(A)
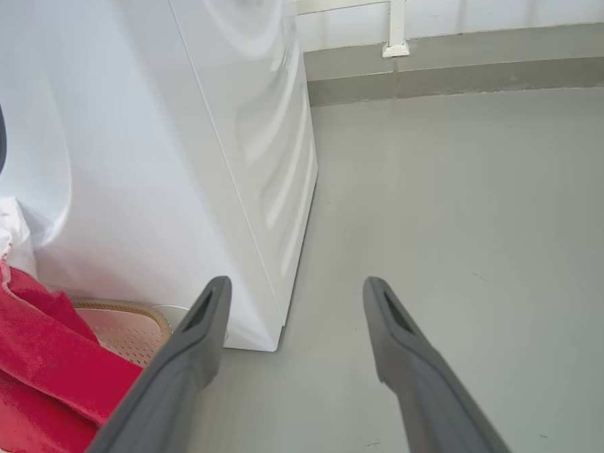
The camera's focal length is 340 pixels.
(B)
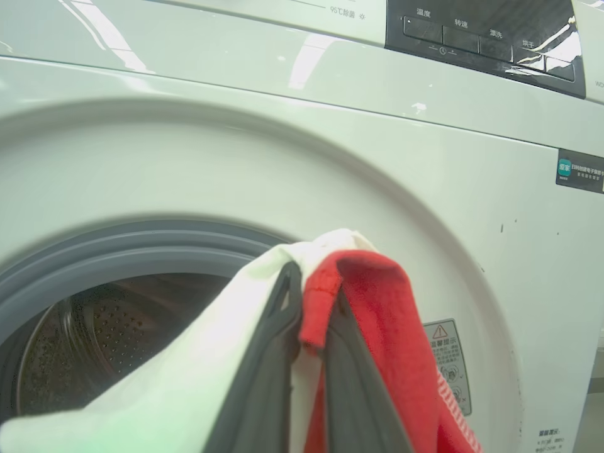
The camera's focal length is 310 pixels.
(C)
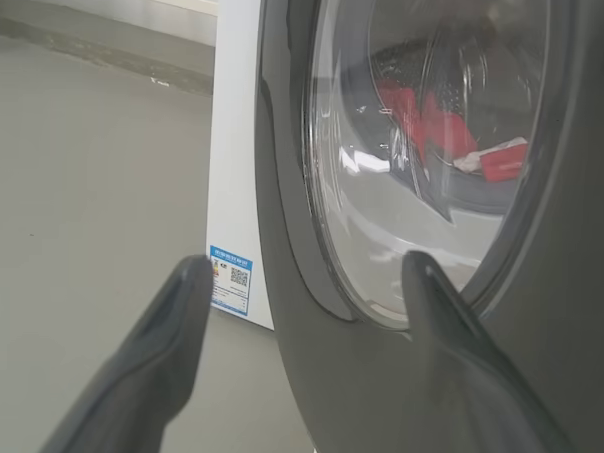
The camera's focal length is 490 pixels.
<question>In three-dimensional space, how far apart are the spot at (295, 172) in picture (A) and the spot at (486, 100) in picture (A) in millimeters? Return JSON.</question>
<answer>{"answer_mm": 668}</answer>
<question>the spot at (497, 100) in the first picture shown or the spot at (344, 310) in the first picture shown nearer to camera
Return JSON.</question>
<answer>{"answer": "spot at (344, 310) in the first picture shown"}</answer>
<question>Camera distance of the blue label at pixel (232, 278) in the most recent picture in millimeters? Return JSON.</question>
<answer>{"answer_mm": 677}</answer>
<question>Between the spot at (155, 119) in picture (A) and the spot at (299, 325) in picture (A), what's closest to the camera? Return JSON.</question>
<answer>{"answer": "spot at (155, 119) in picture (A)"}</answer>
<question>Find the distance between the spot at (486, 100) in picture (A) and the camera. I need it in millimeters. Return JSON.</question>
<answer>{"answer_mm": 933}</answer>
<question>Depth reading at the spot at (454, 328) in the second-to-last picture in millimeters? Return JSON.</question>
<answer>{"answer_mm": 202}</answer>
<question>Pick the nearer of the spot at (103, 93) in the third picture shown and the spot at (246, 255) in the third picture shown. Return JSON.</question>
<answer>{"answer": "spot at (246, 255) in the third picture shown"}</answer>
